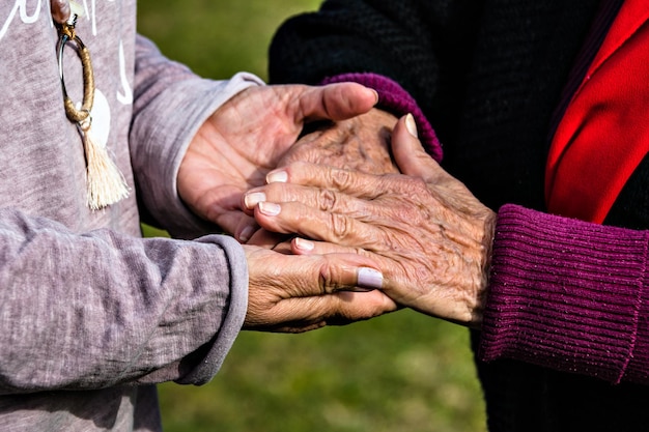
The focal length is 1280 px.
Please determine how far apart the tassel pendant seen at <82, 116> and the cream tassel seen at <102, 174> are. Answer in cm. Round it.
5 centimetres

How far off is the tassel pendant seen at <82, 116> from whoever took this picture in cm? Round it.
92 centimetres

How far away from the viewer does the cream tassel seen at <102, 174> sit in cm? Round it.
95 centimetres

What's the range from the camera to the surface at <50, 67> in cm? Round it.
88 centimetres

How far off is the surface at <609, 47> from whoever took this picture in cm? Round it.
98 centimetres

